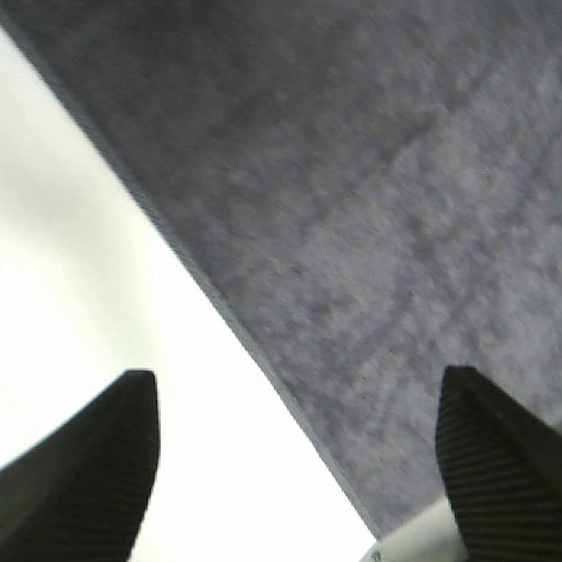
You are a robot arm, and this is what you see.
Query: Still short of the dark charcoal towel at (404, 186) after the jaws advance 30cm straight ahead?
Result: no
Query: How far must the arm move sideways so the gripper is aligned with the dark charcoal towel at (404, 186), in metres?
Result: right by 0.050
